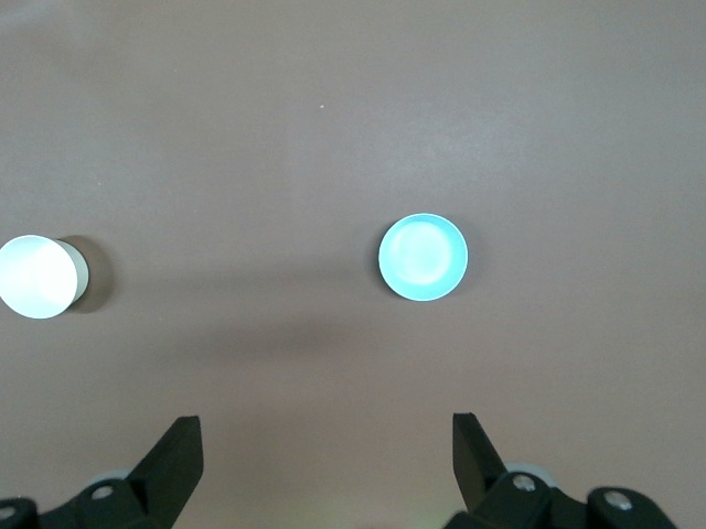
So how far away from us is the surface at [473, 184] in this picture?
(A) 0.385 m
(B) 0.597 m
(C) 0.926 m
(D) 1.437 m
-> (B) 0.597 m
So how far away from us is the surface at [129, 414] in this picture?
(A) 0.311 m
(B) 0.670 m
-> (B) 0.670 m
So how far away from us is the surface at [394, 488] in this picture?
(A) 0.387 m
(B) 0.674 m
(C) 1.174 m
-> (B) 0.674 m
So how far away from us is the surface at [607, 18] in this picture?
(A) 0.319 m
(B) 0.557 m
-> (B) 0.557 m
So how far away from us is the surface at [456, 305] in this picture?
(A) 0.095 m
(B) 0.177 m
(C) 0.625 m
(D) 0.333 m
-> (C) 0.625 m
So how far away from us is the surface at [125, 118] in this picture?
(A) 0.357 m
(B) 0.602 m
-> (B) 0.602 m
